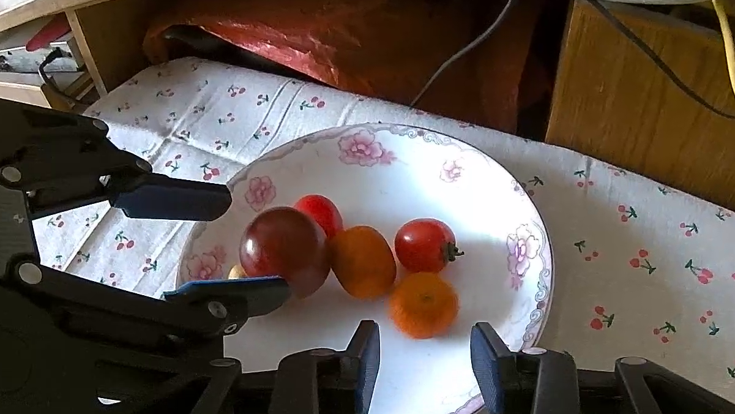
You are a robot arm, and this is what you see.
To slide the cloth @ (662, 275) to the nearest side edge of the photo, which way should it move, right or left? right
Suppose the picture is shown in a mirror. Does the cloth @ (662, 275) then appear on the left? yes
